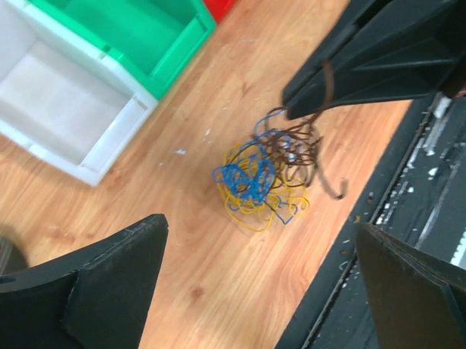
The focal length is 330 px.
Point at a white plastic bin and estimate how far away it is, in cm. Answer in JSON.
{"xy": [23, 73], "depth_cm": 38.5}
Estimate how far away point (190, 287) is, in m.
0.389
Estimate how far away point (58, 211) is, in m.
0.376
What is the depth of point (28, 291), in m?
0.063
